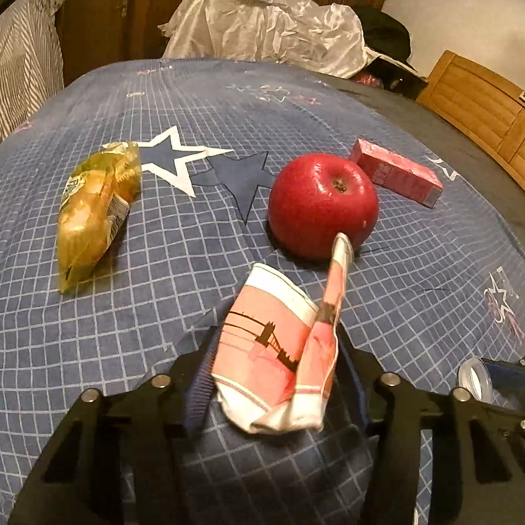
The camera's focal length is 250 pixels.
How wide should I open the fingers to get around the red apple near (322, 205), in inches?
~2.8 inches
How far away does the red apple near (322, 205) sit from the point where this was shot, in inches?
~5.4 inches
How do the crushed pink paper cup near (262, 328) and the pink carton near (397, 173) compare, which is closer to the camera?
the crushed pink paper cup
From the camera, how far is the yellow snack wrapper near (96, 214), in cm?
~11.4 centimeters
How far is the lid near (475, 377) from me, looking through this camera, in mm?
~127 millimeters
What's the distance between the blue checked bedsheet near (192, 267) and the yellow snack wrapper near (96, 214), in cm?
~6.7 centimeters
